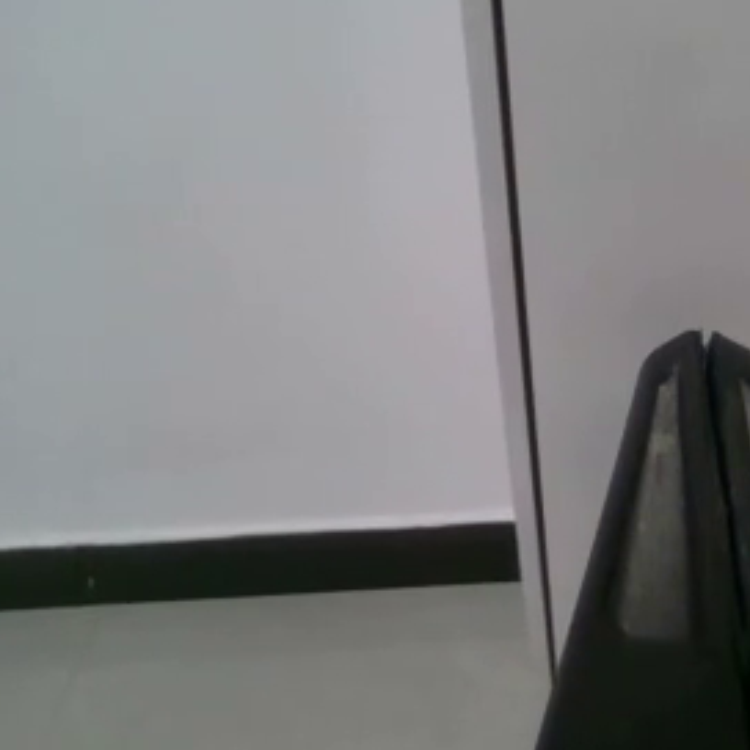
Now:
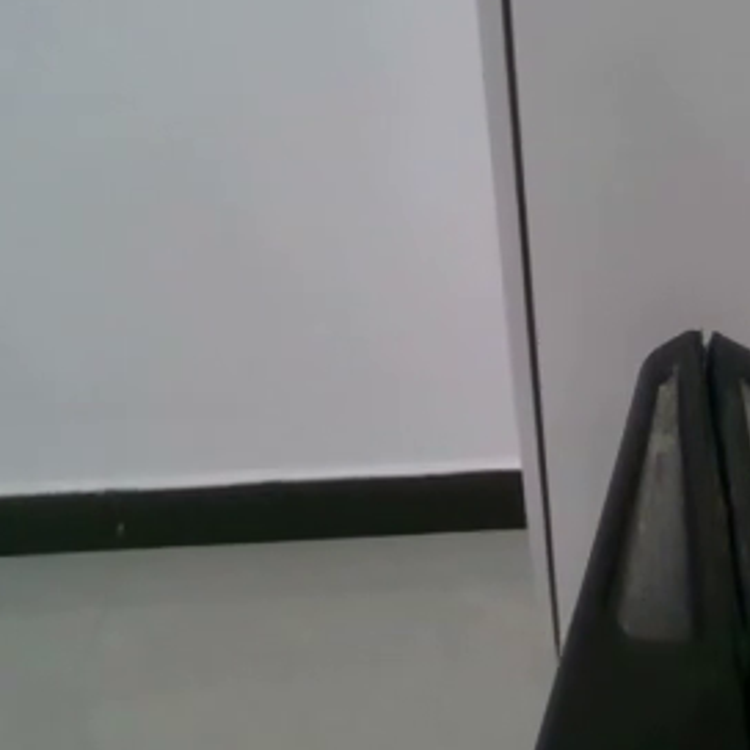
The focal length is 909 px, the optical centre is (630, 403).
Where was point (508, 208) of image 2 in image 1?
[494, 288]
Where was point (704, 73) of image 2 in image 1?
[726, 132]
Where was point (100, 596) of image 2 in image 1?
[66, 658]
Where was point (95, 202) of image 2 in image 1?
[52, 244]
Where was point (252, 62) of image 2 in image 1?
[221, 94]
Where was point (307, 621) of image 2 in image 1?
[287, 688]
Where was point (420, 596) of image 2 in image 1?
[409, 660]
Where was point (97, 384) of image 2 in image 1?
[61, 435]
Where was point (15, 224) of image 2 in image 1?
out of view
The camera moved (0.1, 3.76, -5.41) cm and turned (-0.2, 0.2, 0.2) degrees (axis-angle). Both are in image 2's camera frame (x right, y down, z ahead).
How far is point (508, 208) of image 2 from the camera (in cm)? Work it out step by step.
In image 1: (494, 288)
Lens distortion: small
Corrected for the turn = (494, 288) rotated by (0.2, -0.2, -0.2) degrees = (490, 285)
Disparity in y = 285 - 208 = 77 px
Pixels from centre = 285 - 403 = -118 px
Depth = (focal length * move down - pixels from centre * move ahead) / disparity = (909 * 3.76 - (-118) * (-5.41)) / 77 = (3417.84 - 638.38) / 77 = 2779.46 / 77 = 36.1 cm
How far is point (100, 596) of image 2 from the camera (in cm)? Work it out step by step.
In image 1: (66, 658)
Lens distortion: small
Corrected for the turn = (66, 658) rotated by (0.2, -0.2, -0.2) degrees = (63, 657)
Disparity in y = 657 - 596 = 61 px
Pixels from centre = 657 - 403 = 254 px
Depth = (focal length * move down - pixels from centre * move ahead) / disparity = (909 * 3.76 - 254 * (-5.41)) / 61 = (3417.84 - (-1374.14)) / 61 = 4791.98 / 61 = 78.6 cm
